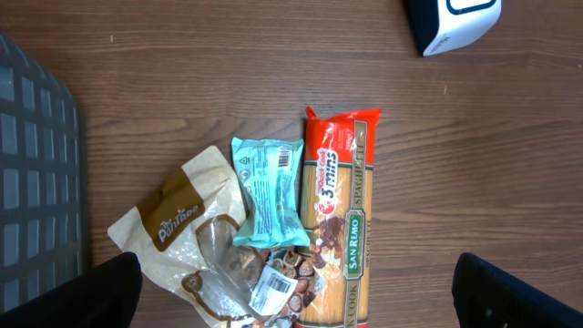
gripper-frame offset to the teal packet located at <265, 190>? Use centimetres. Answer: left: 3.1 cm / down: 9.9 cm / forward: 21.3 cm
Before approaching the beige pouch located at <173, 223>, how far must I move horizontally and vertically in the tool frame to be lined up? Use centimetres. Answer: left: 12.6 cm / down: 12.0 cm
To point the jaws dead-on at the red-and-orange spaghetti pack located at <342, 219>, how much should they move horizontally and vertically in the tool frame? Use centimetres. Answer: right: 5.5 cm / down: 13.0 cm
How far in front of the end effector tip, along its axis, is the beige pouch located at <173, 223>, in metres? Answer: 0.181 m
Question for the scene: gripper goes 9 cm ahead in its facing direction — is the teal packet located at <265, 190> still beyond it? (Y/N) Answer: Y
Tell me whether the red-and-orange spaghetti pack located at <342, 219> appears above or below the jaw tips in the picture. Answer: above
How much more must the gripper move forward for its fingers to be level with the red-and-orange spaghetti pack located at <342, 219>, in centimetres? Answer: 20.4 cm
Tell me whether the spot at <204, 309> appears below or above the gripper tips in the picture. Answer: below
